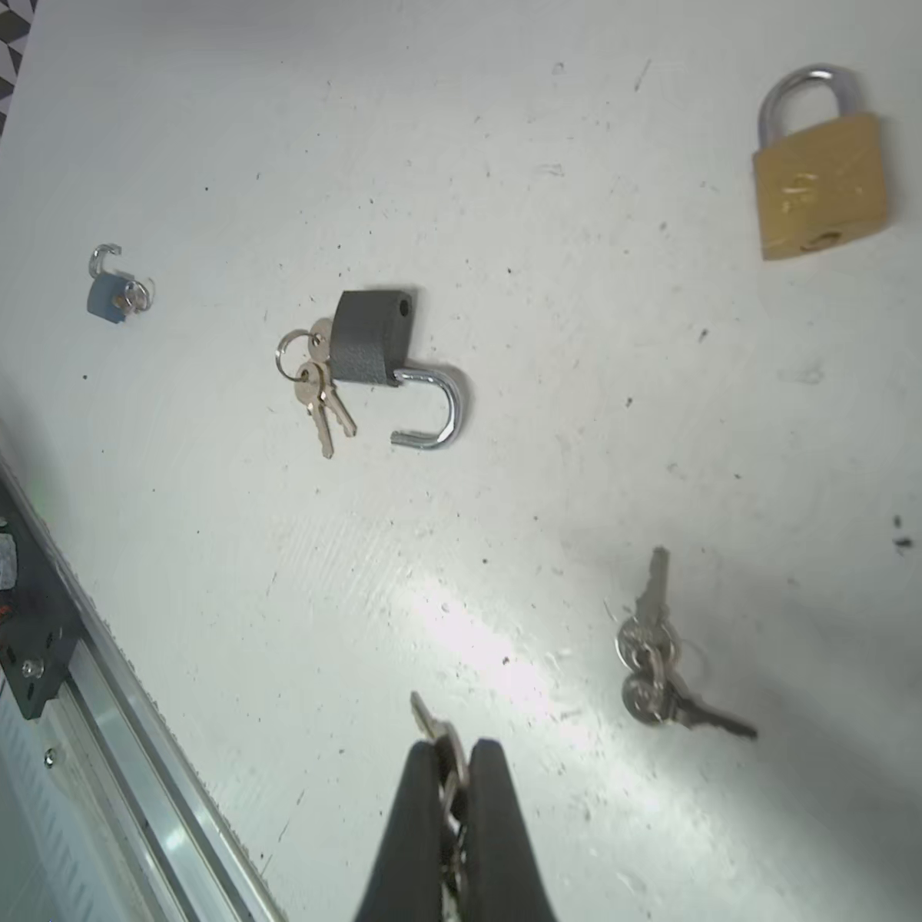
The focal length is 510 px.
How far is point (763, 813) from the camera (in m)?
0.121
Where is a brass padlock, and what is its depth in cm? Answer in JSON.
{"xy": [821, 186], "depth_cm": 11.5}
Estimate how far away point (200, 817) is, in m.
0.229
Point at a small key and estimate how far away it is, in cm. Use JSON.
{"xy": [422, 712], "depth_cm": 16.1}
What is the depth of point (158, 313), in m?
0.281
